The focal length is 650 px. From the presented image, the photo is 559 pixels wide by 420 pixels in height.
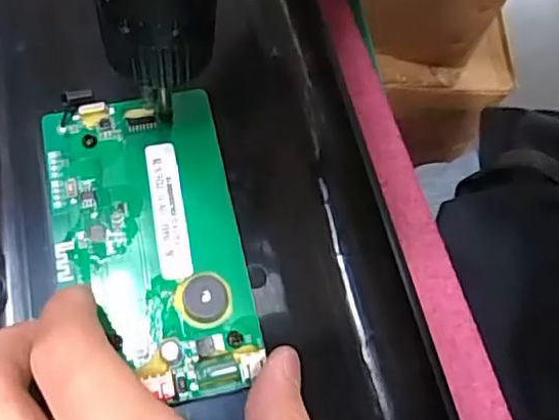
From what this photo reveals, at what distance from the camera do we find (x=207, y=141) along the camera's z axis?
229 mm

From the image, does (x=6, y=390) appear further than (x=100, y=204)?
No

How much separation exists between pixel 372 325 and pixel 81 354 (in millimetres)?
101

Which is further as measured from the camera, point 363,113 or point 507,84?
point 507,84

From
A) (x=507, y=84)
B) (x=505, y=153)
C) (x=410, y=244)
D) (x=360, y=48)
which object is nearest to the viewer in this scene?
(x=410, y=244)

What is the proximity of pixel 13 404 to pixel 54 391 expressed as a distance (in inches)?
0.54

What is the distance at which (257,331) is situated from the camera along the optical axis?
0.674ft

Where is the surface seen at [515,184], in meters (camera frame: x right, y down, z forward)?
(0.146, -0.016, 0.406)

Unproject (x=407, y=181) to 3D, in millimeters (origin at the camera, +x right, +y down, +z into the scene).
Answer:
(47, -10, 238)

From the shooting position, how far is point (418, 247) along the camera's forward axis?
0.229 metres

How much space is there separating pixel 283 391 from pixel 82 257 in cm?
7.9

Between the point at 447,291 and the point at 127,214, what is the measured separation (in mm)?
112

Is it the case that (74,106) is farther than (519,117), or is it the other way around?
(519,117)

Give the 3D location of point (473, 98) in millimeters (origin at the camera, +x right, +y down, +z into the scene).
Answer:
(268, -154, 899)

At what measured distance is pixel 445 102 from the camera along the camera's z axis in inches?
35.28

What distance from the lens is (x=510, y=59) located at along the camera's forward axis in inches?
35.38

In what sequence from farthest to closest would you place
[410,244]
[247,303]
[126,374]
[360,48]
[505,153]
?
[505,153], [360,48], [410,244], [247,303], [126,374]

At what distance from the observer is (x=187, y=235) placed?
0.215m

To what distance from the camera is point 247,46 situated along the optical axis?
307mm

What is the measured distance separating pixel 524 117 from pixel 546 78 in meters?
0.505

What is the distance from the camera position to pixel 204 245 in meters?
0.215

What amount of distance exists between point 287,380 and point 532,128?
1.012ft

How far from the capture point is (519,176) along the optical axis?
406 mm
